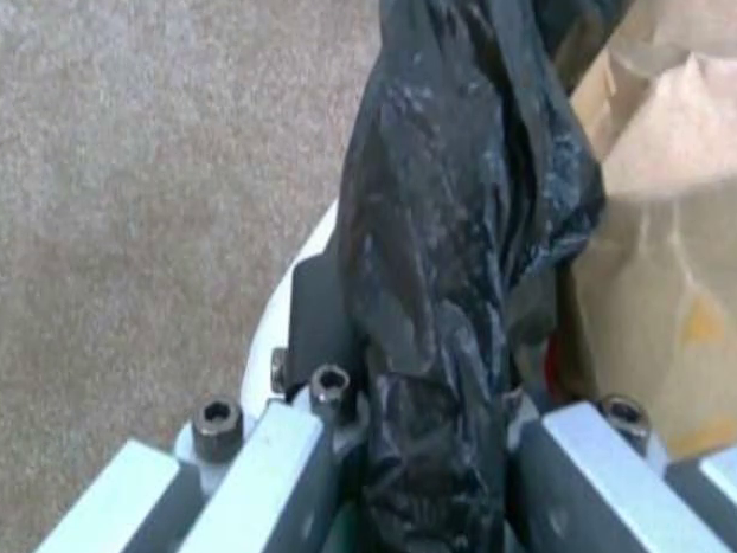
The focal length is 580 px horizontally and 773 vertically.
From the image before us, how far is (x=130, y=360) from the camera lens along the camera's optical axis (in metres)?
0.40

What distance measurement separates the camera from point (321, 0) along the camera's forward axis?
578mm

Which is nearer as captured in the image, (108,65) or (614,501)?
(614,501)

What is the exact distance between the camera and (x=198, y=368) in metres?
0.42

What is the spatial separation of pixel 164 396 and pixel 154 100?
0.18m

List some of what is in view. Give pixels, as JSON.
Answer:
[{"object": "bunched black liner", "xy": [456, 179]}]

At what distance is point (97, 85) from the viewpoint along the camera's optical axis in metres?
0.44

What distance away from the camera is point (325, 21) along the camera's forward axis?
574 millimetres

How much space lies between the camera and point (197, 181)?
462mm

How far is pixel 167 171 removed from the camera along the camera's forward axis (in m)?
0.45

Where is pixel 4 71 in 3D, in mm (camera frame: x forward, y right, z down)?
(407, -273, -115)

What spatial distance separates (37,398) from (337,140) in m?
0.30

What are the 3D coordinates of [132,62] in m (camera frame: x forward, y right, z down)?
(0.460, -0.196, -0.134)

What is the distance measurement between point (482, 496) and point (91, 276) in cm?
38.3

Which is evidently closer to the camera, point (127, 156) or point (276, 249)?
point (127, 156)

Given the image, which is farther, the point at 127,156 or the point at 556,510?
the point at 127,156

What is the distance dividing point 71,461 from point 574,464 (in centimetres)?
36.9

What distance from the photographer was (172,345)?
0.42 m
